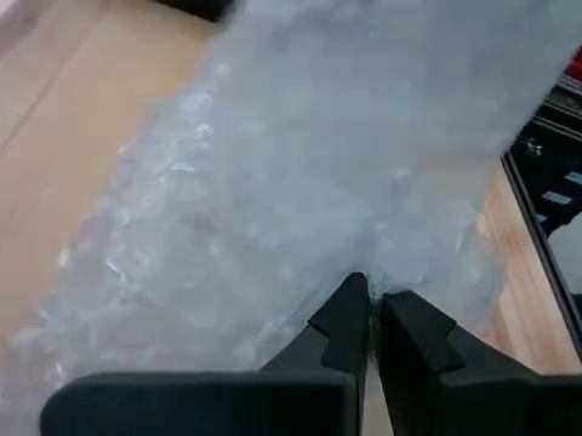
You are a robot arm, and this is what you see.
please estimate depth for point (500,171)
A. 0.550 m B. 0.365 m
B
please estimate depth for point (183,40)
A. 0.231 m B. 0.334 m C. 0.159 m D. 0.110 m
B
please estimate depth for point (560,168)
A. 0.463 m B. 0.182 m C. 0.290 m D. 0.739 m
A
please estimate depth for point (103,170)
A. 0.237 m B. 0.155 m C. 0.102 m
A
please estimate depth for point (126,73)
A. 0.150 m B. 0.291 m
B
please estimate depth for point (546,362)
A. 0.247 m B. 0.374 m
A
